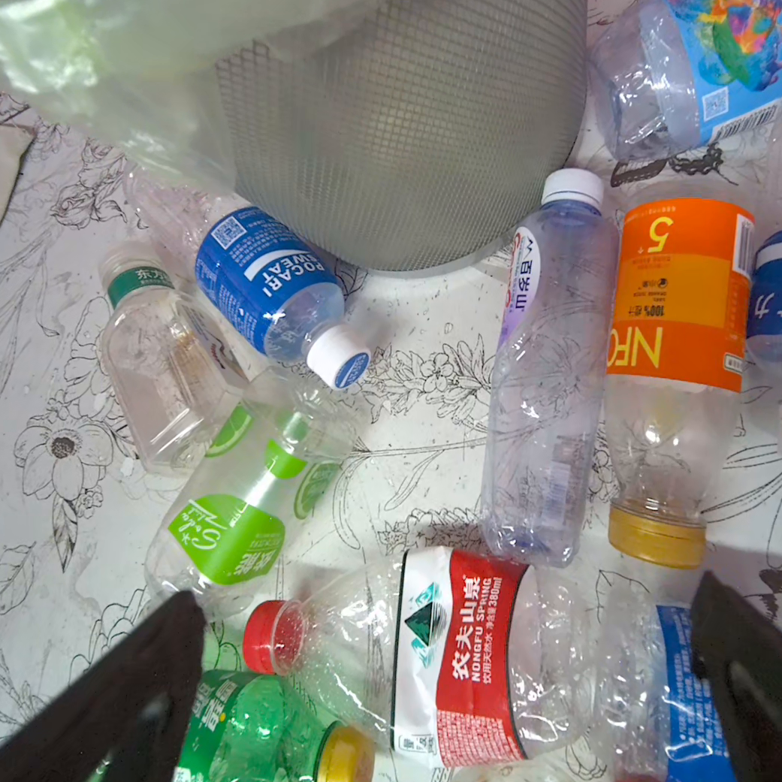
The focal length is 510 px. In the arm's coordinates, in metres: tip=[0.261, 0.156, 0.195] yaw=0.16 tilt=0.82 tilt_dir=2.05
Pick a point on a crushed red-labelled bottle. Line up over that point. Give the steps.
Crushed red-labelled bottle: at (439, 647)
Going straight down, the gripper lands at: (553, 556)
Offset right in the picture ≈ -0.056 m
Offset up in the picture ≈ -0.040 m
Picture right, in the arm's axes = (cos(yaw), sin(yaw)) = (cos(0.16), sin(0.16)) = (0.987, 0.159)
Picture up, in the arm's axes = (-sin(yaw), cos(yaw)) = (-0.159, 0.987)
Move = offset right × picture right + offset up × picture up = -0.056 × (0.987, 0.159) + (-0.040) × (-0.159, 0.987) = (-0.049, -0.048) m
New position = tip + move = (0.261, 0.156) + (-0.049, -0.048) = (0.212, 0.108) m
Length of the move = √((-0.049)² + (-0.048)²) = 0.069 m
Lined up to begin with (within 0.02 m)? 0.069 ≥ 0.02, so no
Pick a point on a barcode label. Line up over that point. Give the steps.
Barcode label: at (744, 252)
Going straight down, the gripper lands at: (553, 556)
Offset right in the picture ≈ 0.091 m
Offset up in the picture ≈ 0.121 m
Picture right, in the arm's axes = (cos(yaw), sin(yaw)) = (cos(0.16), sin(0.16)) = (0.987, 0.159)
Picture up, in the arm's axes = (-sin(yaw), cos(yaw)) = (-0.159, 0.987)
Move = offset right × picture right + offset up × picture up = 0.091 × (0.987, 0.159) + 0.121 × (-0.159, 0.987) = (0.071, 0.134) m
New position = tip + move = (0.261, 0.156) + (0.071, 0.134) = (0.332, 0.290) m
Length of the move = √(0.071² + 0.134²) = 0.152 m
Lined up to begin with (within 0.02 m)? 0.152 ≥ 0.02, so no
